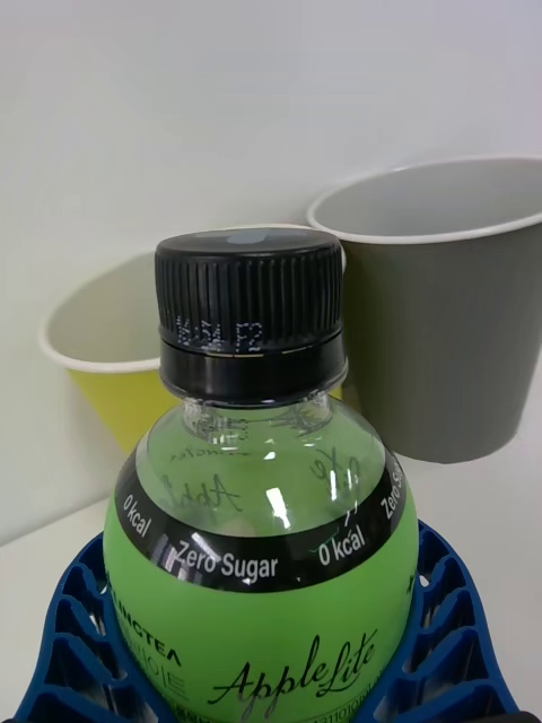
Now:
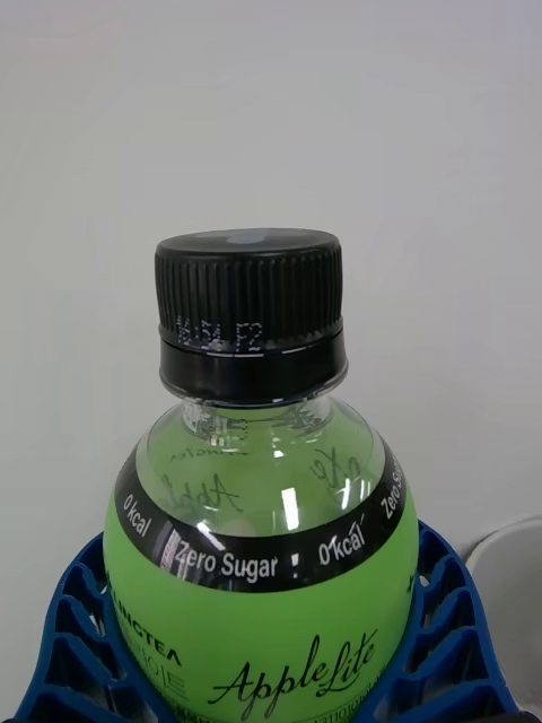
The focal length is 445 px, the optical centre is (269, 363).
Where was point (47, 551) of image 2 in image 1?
out of view
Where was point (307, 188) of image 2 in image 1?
out of view
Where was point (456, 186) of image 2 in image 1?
out of view
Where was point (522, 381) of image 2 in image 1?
[340, 0]
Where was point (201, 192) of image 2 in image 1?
out of view
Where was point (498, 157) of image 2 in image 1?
out of view
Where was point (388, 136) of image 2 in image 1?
out of view
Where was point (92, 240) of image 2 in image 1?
out of view
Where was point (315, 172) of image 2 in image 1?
out of view
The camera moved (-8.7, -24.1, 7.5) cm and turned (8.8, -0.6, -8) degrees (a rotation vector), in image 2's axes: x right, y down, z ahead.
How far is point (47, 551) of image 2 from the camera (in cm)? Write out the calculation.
Match in image 1: out of view, so can't triangulate
Depth by eye: about 24.9 cm
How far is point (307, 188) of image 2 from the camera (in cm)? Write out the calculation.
Match in image 1: out of view, so can't triangulate
Depth by eye: about 22.2 cm
